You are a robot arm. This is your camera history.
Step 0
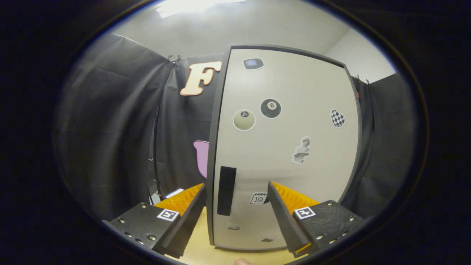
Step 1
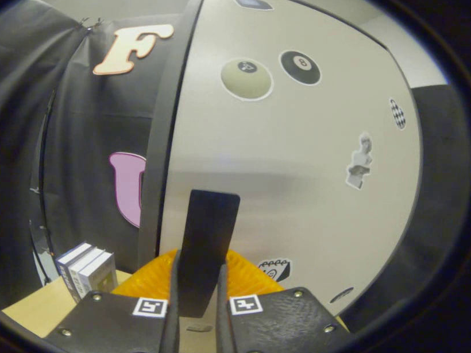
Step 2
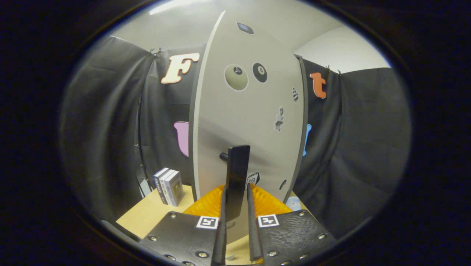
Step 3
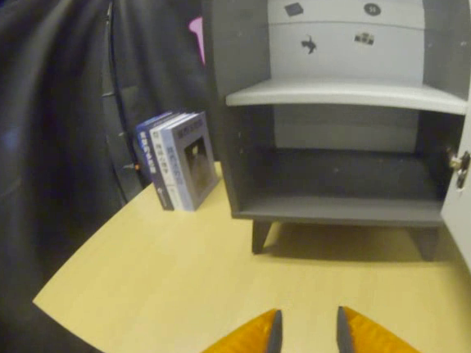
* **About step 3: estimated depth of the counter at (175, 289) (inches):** 17
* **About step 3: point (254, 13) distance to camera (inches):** 17
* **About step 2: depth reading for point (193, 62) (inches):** 29
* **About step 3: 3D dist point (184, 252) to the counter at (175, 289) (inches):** 4
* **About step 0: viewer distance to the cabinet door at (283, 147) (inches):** 9
